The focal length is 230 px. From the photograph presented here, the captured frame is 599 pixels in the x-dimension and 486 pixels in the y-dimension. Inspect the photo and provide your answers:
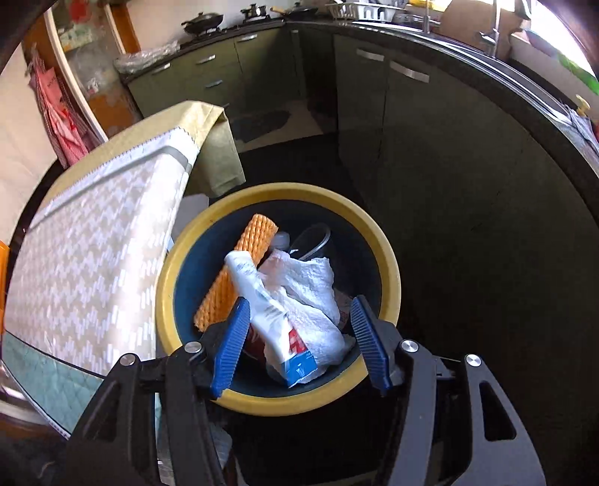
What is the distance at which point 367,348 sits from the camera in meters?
0.09

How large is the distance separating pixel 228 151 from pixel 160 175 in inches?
13.10

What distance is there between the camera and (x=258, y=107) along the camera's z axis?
5.333ft

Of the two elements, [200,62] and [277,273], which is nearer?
[277,273]

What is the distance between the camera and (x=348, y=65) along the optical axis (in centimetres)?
60.8

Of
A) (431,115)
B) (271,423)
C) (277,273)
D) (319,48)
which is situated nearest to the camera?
(277,273)

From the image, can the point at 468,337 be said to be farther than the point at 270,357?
Yes

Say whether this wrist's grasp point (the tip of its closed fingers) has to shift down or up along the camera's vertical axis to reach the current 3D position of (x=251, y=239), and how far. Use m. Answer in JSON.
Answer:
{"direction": "up", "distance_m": 0.043}

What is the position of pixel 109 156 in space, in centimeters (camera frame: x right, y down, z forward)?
(-37.0, -17.4, 31.4)

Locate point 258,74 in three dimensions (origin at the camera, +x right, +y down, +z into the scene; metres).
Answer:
(-0.294, -1.285, 1.363)

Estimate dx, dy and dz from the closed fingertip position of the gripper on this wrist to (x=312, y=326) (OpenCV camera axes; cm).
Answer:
(1.2, 3.6, 6.7)

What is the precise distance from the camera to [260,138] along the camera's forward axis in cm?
149.8

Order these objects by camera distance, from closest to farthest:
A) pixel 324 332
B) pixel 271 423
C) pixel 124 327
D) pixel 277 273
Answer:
pixel 124 327
pixel 324 332
pixel 277 273
pixel 271 423

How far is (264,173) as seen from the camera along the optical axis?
126.1cm

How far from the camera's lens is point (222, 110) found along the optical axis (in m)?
0.39

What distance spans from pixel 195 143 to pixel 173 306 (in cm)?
25.7

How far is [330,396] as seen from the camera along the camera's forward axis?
14.4cm

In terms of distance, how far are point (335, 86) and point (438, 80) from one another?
0.66 meters

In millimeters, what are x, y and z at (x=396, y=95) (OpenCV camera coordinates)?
(244, -371, 442)

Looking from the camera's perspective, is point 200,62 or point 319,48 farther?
point 200,62

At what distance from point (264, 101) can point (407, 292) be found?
1.71 meters

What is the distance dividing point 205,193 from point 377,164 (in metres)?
0.56

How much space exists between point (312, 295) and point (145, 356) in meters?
0.17

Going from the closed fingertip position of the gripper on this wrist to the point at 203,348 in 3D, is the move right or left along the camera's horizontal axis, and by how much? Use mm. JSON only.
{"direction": "left", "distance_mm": 36}

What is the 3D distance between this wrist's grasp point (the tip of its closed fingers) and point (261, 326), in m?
0.07

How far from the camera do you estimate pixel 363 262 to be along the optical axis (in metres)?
0.22

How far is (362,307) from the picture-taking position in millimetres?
104
